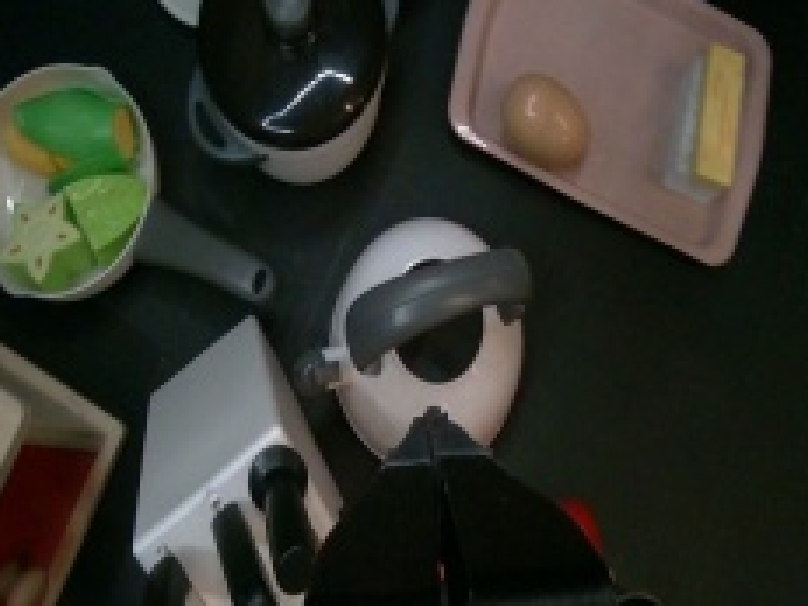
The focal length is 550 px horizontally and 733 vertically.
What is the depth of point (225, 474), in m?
0.22
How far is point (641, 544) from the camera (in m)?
0.36
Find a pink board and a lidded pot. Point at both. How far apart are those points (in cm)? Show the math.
Pink board: at (613, 50), depth ≈ 41.1 cm
Lidded pot: at (299, 50), depth ≈ 33.4 cm
Gap in the image plane ≈ 22.3 cm
Depth gap = 41.1 - 33.4 = 7.7 cm
Total distance = sqrt(gap in the image plane^2 + depth gap^2) = sqrt(22.3^2 + 7.7^2) = 23.6 cm
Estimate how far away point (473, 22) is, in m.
0.40
